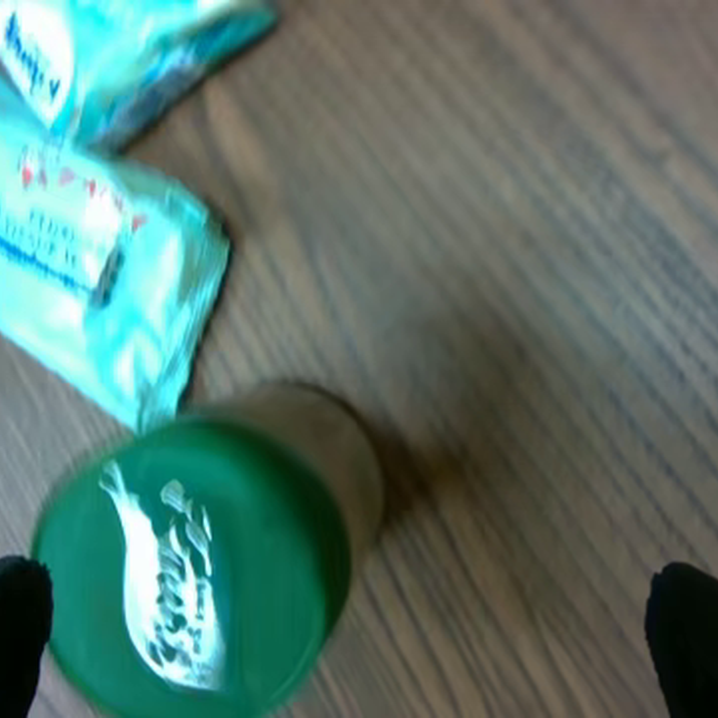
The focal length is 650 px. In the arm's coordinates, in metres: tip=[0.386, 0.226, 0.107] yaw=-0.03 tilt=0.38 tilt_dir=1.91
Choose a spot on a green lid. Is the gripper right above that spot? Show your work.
Green lid: at (226, 507)
Where the gripper would land: (402, 441)
Offset right in the picture: about -0.028 m
Offset up in the picture: about 0.004 m
Picture right, in the arm's axes = (cos(yaw), sin(yaw)) = (cos(-0.03), sin(-0.03)) = (1.000, -0.030)
Picture up, in the arm's axes = (-sin(yaw), cos(yaw)) = (0.030, 1.000)
Move = offset right * picture right + offset up * picture up = -0.028 * (1.000, -0.030) + 0.004 * (0.030, 1.000) = (-0.028, 0.005) m
Target = tip + move = (0.386, 0.226) + (-0.028, 0.005) = (0.358, 0.231) m
Distance to move = sqrt((-0.028)^2 + 0.005^2) = 0.028 m
Lined up (within 0.02 m)? 0.028 >= 0.02, so no
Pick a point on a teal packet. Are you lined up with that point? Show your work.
Teal packet: at (70, 238)
Where the gripper would land: (402, 441)
Offset right in the picture: about -0.098 m
Offset up in the picture: about 0.062 m
Picture right, in the arm's axes = (cos(yaw), sin(yaw)) = (cos(-0.03), sin(-0.03)) = (1.000, -0.030)
Picture up, in the arm's axes = (-sin(yaw), cos(yaw)) = (0.030, 1.000)
Move = offset right * picture right + offset up * picture up = -0.098 * (1.000, -0.030) + 0.062 * (0.030, 1.000) = (-0.096, 0.065) m
Target = tip + move = (0.386, 0.226) + (-0.096, 0.065) = (0.290, 0.291) m
Distance to move = sqrt((-0.096)^2 + 0.065^2) = 0.116 m
Lined up (within 0.02 m)? 0.116 >= 0.02, so no
